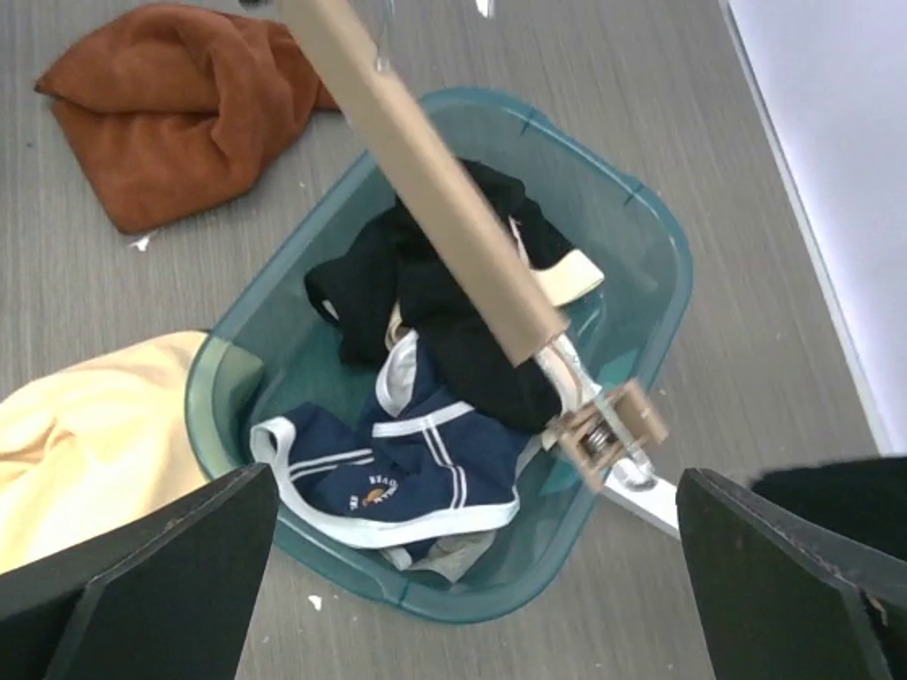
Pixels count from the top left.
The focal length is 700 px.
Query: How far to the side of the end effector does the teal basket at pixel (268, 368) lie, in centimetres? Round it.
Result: 15 centimetres to the left
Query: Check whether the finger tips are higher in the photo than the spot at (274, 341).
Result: No
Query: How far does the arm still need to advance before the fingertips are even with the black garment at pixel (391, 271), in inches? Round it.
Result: About 11 inches
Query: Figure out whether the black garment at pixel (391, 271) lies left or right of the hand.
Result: Left
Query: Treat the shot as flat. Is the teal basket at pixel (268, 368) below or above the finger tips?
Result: Above
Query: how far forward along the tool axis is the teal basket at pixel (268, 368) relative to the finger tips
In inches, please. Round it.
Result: About 10 inches
